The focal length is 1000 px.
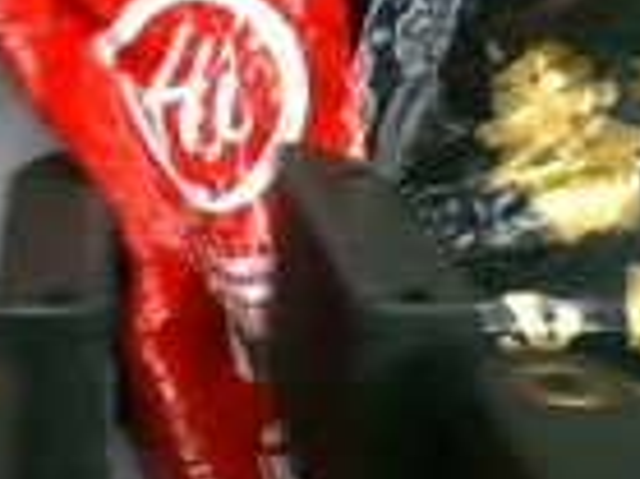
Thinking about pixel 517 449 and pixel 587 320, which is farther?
pixel 587 320

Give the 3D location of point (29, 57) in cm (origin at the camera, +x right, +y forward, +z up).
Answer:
(-2.8, 9.4, 1.8)

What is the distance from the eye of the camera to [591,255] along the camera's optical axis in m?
0.12

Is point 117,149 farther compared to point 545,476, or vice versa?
point 117,149

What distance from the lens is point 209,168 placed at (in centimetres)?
9.9

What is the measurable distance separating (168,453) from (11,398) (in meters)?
0.02

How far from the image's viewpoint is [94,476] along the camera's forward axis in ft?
0.26

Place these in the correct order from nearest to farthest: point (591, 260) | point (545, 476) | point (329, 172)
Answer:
point (545, 476) < point (329, 172) < point (591, 260)

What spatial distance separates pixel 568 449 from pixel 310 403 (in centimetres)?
2.2

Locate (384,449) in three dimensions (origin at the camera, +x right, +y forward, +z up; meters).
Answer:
(0.005, 0.080, -0.016)

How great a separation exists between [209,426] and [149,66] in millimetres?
36

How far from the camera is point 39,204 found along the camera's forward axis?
0.09m

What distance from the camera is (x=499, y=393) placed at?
77 millimetres

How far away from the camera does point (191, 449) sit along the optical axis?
0.09m

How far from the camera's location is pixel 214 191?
0.10 meters

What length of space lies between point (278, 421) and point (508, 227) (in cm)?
4.1

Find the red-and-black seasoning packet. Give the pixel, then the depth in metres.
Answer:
[444, 80], 0.122 metres

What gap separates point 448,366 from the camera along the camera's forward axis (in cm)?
7.9
